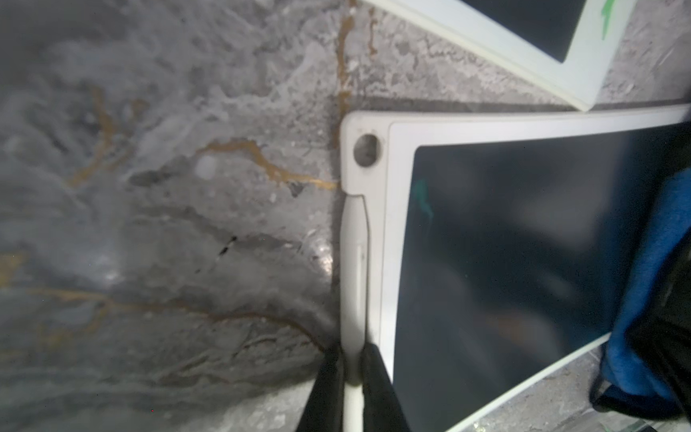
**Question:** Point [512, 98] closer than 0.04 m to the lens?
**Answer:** no

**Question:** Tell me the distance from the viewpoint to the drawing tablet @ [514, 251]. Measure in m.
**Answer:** 0.104 m

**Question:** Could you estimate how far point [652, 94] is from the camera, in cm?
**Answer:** 10.9 cm

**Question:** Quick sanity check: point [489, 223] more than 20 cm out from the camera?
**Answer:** no

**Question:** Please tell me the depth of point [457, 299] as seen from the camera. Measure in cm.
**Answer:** 10.3 cm

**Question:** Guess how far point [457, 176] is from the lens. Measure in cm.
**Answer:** 8.0 cm

